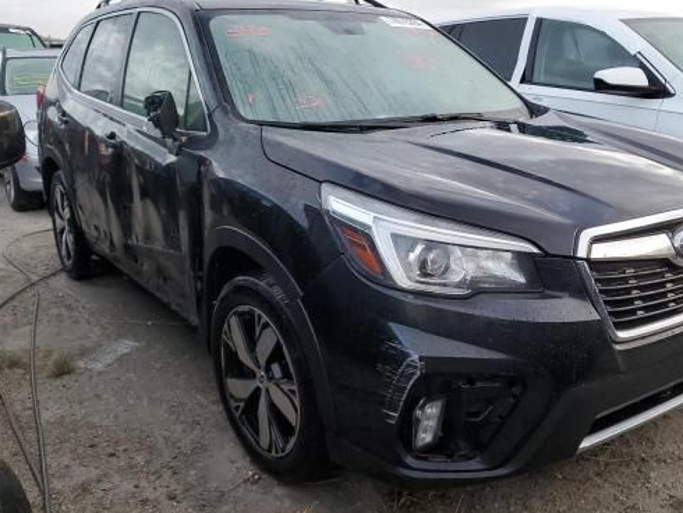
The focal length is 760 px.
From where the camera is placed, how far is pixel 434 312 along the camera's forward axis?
203cm

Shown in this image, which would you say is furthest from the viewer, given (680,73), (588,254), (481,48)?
(481,48)

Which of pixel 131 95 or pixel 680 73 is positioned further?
pixel 680 73

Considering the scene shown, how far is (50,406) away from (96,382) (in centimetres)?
26

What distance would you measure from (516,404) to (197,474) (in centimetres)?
132

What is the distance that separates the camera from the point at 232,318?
8.98 ft

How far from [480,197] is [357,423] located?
0.74 metres

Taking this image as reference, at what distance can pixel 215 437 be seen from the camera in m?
3.07

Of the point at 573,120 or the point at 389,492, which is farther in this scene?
the point at 573,120

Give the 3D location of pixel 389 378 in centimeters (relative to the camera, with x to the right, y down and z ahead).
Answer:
(13, 33, 207)

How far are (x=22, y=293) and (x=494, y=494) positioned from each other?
3.44 metres

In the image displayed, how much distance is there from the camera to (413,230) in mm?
2097

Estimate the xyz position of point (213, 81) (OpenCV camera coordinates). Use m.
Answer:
(-0.49, -0.68, 2.96)

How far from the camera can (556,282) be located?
2.07 m

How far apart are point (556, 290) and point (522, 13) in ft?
13.8

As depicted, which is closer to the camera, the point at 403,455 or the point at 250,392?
the point at 403,455

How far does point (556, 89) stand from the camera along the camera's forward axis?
5.36 meters

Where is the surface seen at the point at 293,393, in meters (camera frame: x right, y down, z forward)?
(-0.16, 0.44, 2.46)

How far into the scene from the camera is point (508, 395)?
207 centimetres

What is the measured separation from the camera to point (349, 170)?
7.52ft

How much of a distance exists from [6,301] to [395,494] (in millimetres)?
3057

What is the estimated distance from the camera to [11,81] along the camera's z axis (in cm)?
823

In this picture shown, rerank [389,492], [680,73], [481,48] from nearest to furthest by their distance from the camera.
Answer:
[389,492], [680,73], [481,48]
